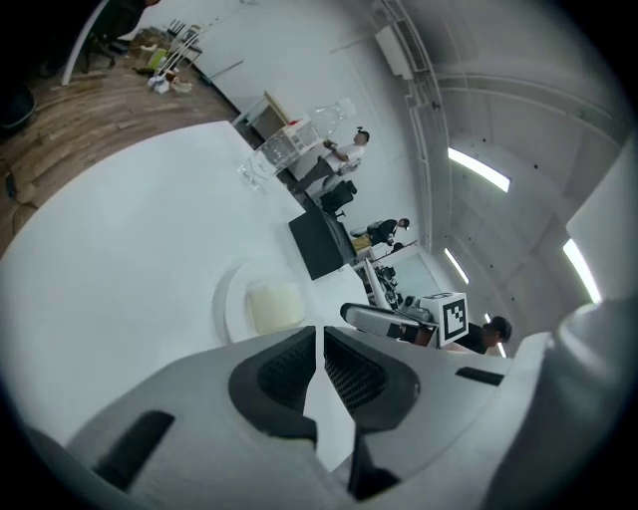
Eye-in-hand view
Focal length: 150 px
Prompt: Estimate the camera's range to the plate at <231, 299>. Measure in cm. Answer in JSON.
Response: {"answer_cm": 13.9}

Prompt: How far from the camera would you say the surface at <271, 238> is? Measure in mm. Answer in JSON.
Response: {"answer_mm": 249}

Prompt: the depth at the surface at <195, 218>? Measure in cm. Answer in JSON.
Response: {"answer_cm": 13.6}

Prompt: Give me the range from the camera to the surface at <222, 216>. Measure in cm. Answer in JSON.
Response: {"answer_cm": 17.2}

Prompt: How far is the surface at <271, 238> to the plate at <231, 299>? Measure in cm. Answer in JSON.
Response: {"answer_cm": 13.3}

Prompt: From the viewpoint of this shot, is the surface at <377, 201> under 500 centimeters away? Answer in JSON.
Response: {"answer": true}

